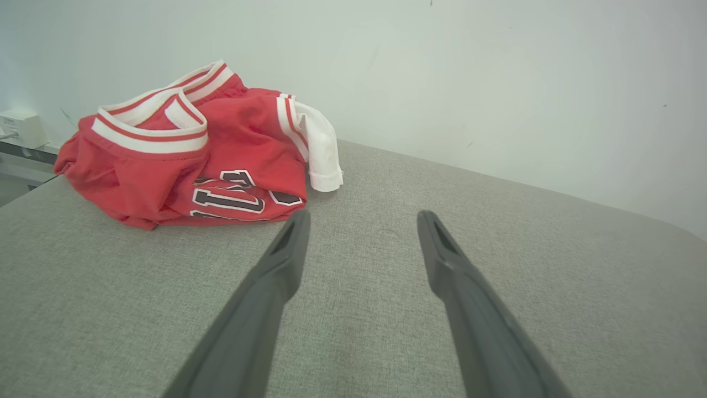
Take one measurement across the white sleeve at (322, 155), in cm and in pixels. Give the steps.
Actual span ≈ 8.4 cm
Edges: (310, 106), (331, 190)
Span in the image = √((331 - 310)² + (190 - 106)²) = 87 px
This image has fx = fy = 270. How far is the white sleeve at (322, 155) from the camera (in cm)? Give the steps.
Distance = focal length · actual span / span in the image = 270 · 8.4 / 87 = 26.1 cm
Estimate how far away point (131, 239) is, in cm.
21.6
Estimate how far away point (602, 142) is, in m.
0.594
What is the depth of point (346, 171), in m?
0.353
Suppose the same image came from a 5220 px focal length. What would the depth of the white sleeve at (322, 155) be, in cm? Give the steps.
Distance = focal length · actual span / span in the image = 5220 · 8.4 / 87 = 504.0 cm
